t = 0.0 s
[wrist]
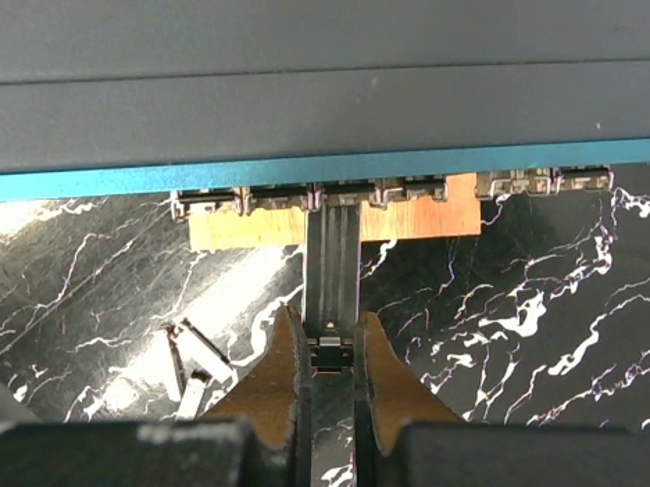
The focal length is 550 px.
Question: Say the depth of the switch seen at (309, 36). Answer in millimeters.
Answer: Maybe 101 millimetres.

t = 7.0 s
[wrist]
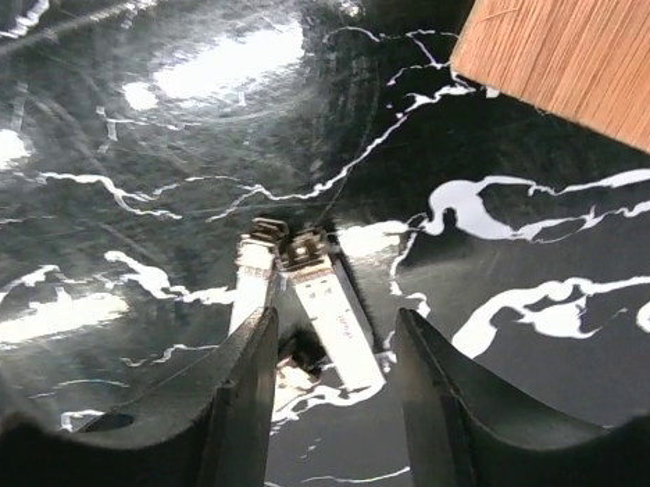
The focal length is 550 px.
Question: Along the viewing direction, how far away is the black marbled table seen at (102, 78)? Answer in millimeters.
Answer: Its depth is about 148 millimetres.

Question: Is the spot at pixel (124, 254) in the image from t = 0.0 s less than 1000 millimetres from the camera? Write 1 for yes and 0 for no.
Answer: 1

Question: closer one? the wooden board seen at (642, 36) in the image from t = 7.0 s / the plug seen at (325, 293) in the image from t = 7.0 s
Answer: The wooden board is closer.

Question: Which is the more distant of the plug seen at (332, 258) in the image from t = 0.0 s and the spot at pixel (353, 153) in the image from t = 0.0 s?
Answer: The plug seen at (332, 258) in the image from t = 0.0 s sits farther back.

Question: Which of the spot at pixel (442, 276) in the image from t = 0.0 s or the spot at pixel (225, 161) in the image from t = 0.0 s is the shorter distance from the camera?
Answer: The nearer one is the spot at pixel (225, 161) in the image from t = 0.0 s.

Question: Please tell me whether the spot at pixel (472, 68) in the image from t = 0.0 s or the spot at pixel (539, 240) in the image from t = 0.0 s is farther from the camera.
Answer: Probably the spot at pixel (539, 240) in the image from t = 0.0 s.

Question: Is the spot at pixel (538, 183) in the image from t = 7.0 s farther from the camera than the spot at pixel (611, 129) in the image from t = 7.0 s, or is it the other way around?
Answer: The spot at pixel (538, 183) in the image from t = 7.0 s.

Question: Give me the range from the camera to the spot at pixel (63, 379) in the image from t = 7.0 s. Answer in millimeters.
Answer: Roughly 206 millimetres.

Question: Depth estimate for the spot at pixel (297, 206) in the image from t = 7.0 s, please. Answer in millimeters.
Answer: The depth is 158 millimetres.

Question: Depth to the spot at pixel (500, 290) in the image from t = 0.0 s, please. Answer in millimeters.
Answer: Looks like 437 millimetres.

